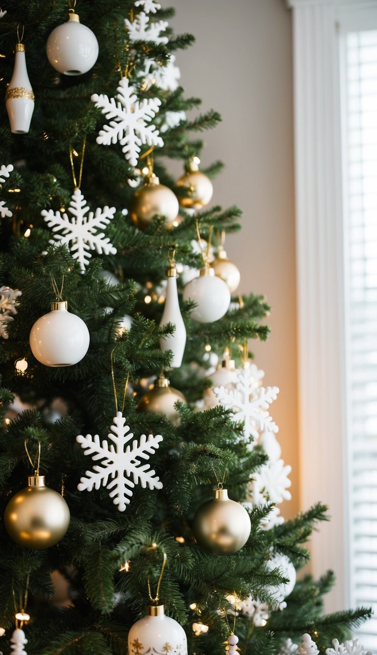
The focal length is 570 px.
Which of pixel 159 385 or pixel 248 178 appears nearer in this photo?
pixel 159 385

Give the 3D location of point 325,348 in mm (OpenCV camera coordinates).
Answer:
(386, 60, 1614)

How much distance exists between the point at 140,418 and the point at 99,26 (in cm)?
78

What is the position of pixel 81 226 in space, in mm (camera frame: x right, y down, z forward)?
(-193, -182, 1026)

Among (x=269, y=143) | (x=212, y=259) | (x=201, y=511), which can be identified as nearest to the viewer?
(x=201, y=511)

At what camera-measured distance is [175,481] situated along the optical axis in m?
0.97

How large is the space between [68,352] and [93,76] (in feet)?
2.06

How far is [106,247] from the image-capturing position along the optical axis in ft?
3.39

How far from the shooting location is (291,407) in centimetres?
166

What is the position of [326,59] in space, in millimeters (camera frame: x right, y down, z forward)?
(401, -778, 1657)

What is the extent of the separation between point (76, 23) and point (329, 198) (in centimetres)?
87

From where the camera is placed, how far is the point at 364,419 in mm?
1619

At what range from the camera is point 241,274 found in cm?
172

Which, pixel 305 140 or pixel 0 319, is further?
pixel 305 140

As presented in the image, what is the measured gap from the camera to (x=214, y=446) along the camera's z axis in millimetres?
918

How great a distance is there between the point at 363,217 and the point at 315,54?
1.62 feet

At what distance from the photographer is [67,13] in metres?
1.13

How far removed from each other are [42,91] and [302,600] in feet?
3.90

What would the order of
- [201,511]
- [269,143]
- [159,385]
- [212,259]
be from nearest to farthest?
[201,511] → [159,385] → [212,259] → [269,143]

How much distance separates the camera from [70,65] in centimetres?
103

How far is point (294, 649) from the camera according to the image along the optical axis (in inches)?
43.1

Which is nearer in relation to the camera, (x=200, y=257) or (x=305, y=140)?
(x=200, y=257)

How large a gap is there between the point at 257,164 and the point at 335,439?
842 millimetres
